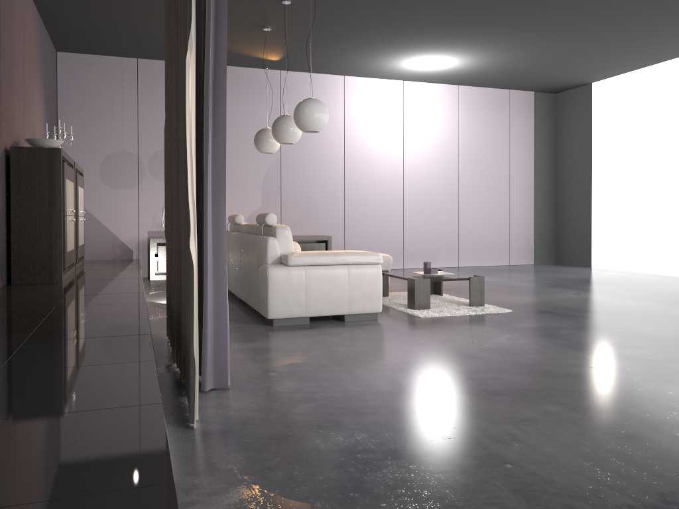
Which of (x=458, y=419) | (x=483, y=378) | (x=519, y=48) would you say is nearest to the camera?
(x=458, y=419)

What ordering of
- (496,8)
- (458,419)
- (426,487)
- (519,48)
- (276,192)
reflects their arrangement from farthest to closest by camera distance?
1. (276,192)
2. (519,48)
3. (496,8)
4. (458,419)
5. (426,487)

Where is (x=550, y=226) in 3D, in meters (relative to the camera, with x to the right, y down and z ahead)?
(3.70, 0.03, 10.33)

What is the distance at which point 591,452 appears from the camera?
2019 mm

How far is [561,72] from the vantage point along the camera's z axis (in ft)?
29.0

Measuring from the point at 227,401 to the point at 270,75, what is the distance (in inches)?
266

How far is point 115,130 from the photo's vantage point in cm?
793

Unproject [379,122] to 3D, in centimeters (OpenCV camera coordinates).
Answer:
(63, -162, 921)

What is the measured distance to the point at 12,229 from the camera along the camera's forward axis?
15.0 feet

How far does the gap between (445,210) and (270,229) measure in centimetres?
535

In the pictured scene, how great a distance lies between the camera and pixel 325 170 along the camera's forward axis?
29.3 feet

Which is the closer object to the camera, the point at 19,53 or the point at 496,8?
the point at 19,53

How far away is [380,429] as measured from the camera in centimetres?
225

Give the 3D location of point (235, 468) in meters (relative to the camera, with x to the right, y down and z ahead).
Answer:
(-0.34, 0.79, 1.90)

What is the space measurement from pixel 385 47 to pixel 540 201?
14.5 ft

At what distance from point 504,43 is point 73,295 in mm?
5860

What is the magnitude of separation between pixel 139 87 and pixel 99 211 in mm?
1766

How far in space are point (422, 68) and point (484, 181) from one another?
2354 mm

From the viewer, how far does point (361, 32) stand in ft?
22.7

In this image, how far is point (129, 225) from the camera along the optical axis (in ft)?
26.3

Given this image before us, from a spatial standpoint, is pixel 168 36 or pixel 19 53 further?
pixel 19 53

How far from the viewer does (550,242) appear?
33.9 feet

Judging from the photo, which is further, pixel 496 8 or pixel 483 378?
pixel 496 8
